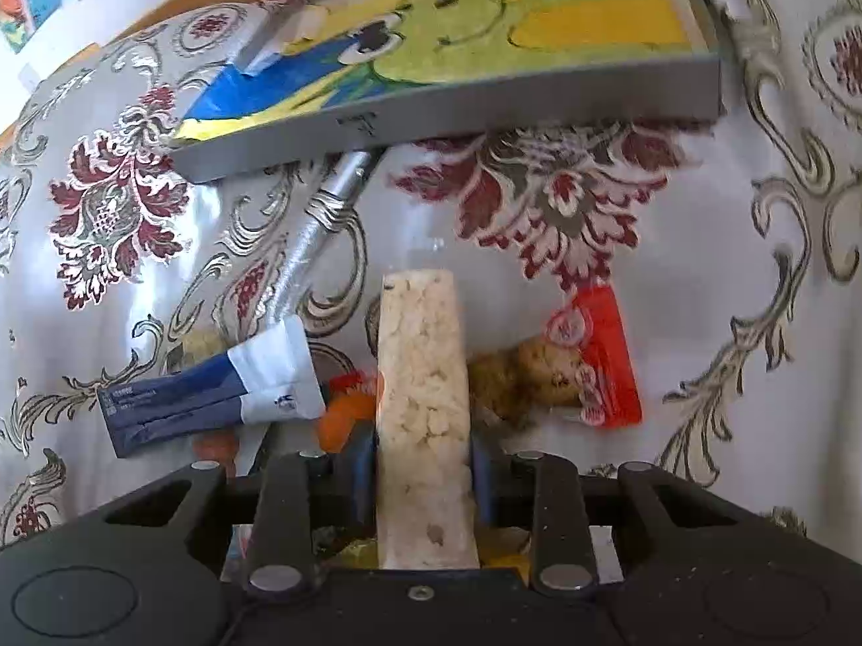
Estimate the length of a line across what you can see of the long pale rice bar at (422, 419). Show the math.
Real size ~ 2.3 cm
Opposite edges: (377, 422), (469, 417)
Apparent size = sqrt((469 - 377)**2 + (422 - 417)**2) = 92 px
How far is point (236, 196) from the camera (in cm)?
33.4
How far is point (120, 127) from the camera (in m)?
0.348
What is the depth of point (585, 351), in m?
0.187
